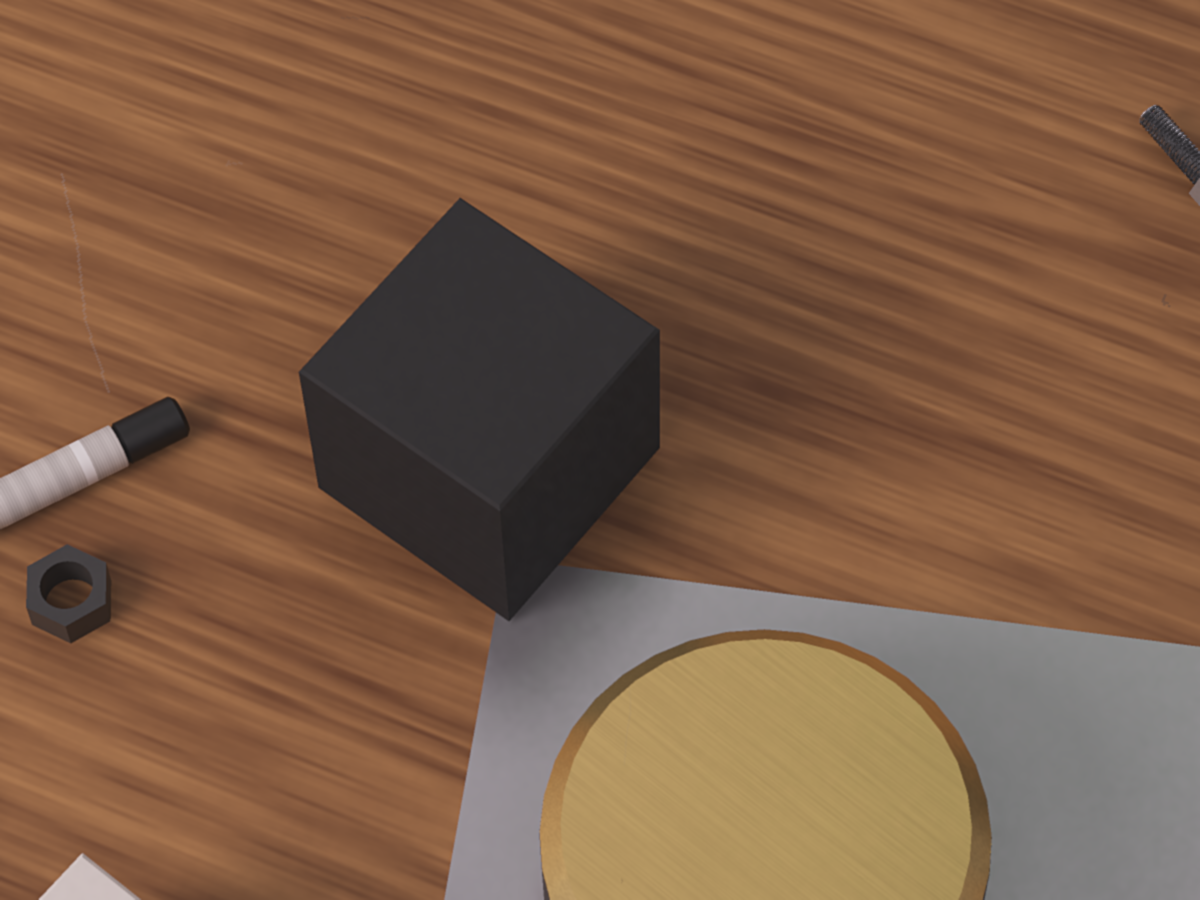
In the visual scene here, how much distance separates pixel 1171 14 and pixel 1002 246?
0.235ft

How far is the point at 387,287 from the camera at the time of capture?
75.9 centimetres

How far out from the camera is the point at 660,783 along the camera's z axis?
725 millimetres

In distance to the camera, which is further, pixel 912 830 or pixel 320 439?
pixel 320 439

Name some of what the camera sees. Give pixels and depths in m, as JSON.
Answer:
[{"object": "nut", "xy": [62, 571], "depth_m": 0.784}]

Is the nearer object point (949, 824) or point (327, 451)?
point (949, 824)

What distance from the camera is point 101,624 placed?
0.781 m

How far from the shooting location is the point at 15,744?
770 mm

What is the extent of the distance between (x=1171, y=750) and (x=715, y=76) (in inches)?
7.26

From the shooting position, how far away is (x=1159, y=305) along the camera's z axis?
814 mm

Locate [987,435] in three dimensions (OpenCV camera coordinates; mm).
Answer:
(81, -3, 800)

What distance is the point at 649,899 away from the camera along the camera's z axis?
71.4cm

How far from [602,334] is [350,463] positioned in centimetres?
5.9

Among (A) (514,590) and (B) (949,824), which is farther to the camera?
(A) (514,590)

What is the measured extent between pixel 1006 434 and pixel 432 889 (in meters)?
0.154

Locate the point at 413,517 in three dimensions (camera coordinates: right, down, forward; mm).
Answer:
(-37, 14, 770)

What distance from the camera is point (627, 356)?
0.751 meters

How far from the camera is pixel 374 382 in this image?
0.749 metres
